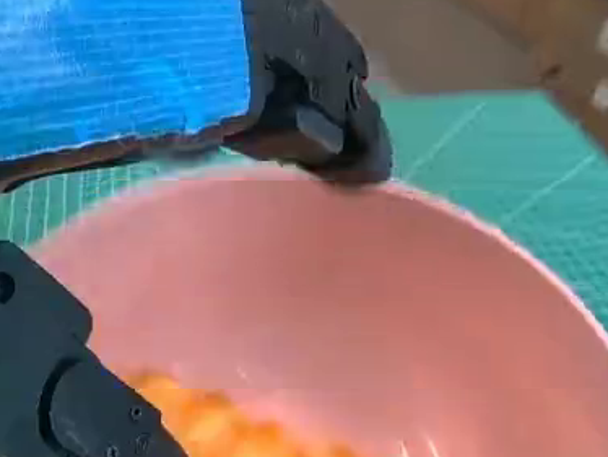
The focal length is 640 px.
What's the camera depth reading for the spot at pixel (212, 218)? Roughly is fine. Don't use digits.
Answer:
Nine inches.
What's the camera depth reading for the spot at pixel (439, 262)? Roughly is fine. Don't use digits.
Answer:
Ten inches.
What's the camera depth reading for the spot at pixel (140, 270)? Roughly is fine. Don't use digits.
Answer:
Nine inches.
